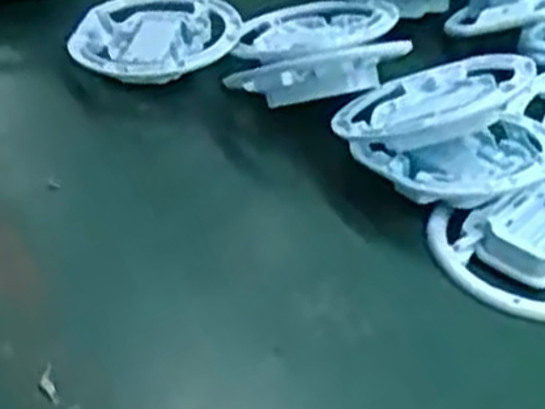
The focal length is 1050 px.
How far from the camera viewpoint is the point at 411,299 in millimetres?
495

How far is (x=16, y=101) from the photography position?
61.5 centimetres

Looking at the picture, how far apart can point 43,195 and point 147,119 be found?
0.089m

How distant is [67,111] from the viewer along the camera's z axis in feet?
1.997

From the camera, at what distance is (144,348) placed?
0.466 m

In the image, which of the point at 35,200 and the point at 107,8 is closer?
the point at 35,200

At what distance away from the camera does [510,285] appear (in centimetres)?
51.2

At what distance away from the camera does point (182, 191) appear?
22.11 inches

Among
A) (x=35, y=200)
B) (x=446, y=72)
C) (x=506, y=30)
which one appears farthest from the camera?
(x=506, y=30)

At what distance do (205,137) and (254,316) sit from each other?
0.147 meters

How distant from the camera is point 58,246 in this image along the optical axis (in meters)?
0.519

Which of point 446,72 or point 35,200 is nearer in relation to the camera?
point 35,200

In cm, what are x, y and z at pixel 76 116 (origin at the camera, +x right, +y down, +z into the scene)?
(-11.5, -5.1, 60.8)

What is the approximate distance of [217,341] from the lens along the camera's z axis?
1.566 feet

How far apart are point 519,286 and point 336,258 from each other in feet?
0.287

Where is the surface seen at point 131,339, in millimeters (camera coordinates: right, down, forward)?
(-63, 60, 470)

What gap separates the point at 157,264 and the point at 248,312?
56 millimetres

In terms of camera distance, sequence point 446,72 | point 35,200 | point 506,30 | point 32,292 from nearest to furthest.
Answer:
point 32,292, point 35,200, point 446,72, point 506,30

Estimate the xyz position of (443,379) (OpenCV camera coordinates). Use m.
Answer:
(0.073, 0.074, 0.456)

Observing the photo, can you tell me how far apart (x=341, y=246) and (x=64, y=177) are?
0.156 meters

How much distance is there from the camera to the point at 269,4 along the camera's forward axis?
0.729m

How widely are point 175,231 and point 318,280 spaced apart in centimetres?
8.0
